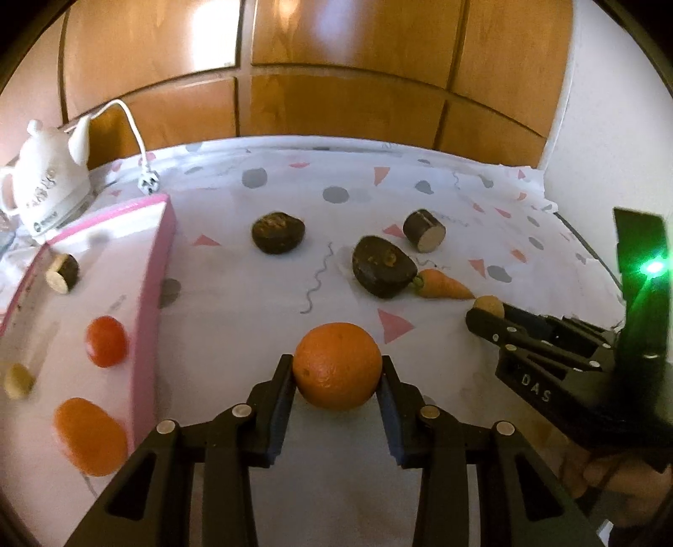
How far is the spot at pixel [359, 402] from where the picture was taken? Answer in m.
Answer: About 0.099 metres.
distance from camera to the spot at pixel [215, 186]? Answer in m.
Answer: Estimated at 0.259 metres.
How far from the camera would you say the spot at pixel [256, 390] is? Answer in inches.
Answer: Maybe 3.5 inches.
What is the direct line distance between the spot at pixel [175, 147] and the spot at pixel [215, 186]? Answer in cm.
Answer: It's about 17.4 centimetres.
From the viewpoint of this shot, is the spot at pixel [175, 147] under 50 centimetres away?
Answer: yes
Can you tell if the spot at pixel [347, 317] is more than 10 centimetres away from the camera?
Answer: yes
